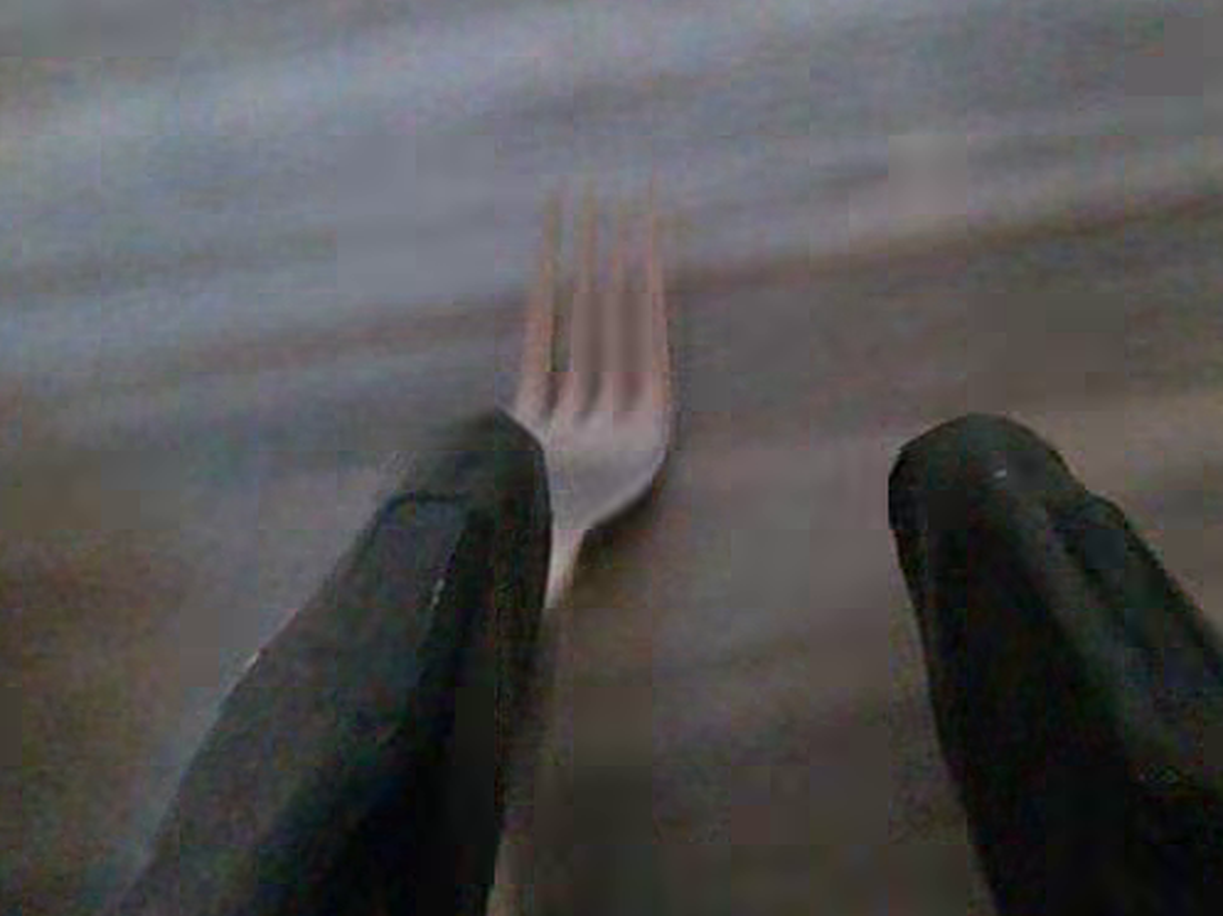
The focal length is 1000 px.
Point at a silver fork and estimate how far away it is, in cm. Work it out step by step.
Position in the image: (594, 400)
Edge pixels: (515, 405), (669, 393)
Size in the image = sqrt((669 - 515)^2 + (405 - 393)^2) = 154 px
Real size: about 2.3 cm
Distance from the camera = focal length * real size / size in the image = 1000 * 2.3 / 154 = 14.9 cm
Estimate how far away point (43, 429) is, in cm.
15.4
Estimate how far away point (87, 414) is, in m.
0.156
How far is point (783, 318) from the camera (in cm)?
15.3
